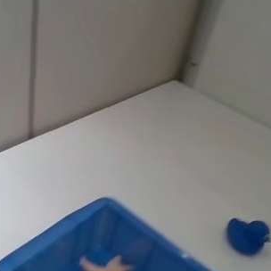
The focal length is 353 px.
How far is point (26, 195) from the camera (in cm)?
44.4
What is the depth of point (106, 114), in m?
0.635
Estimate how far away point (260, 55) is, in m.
0.670
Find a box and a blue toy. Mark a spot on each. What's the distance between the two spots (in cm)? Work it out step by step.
Box: pixel (135, 241), depth ~ 35.7 cm
Blue toy: pixel (247, 235), depth ~ 42.6 cm
Offset in the image plane ~ 14.2 cm
Depth offset = 42.6 - 35.7 = 6.9 cm
Straight-line distance = sqrt(offset in the image plane**2 + depth offset**2) = sqrt(14.2**2 + 6.9**2) = 15.8 cm
